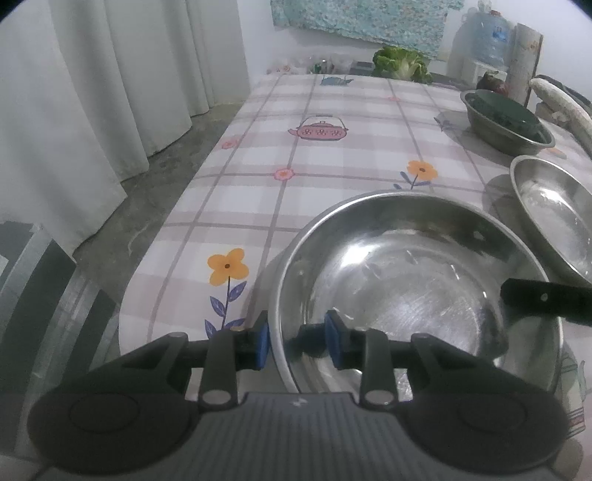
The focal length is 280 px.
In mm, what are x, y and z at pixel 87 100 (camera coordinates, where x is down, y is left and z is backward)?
(-593, 821, -727)

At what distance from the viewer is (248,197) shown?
0.252 metres

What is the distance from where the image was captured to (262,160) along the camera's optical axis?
0.948 feet

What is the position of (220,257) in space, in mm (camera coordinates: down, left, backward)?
(5, 59, -208)

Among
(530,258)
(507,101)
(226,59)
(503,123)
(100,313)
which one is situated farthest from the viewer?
(226,59)

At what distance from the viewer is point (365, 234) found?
191 millimetres

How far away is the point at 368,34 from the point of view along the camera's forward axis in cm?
146.4

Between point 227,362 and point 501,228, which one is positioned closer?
point 227,362

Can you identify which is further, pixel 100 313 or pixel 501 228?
pixel 100 313

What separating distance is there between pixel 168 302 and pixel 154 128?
1.323 meters

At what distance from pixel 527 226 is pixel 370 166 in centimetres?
17.4

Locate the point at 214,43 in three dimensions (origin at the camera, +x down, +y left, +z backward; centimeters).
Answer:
(-123.0, 49.1, -124.3)

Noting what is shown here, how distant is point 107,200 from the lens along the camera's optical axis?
3.074ft

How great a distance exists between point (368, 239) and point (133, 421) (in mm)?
177

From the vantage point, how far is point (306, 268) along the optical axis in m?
0.167

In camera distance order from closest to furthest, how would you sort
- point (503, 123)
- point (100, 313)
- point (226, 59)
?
1. point (503, 123)
2. point (100, 313)
3. point (226, 59)

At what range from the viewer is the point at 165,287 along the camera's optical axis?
0.628 ft

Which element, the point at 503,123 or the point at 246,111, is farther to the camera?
the point at 246,111

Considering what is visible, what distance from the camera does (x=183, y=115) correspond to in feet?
4.373

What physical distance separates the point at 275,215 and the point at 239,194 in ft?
0.160

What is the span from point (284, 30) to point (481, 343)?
222.7 cm

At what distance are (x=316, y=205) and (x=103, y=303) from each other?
69.4cm

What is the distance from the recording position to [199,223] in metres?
0.234
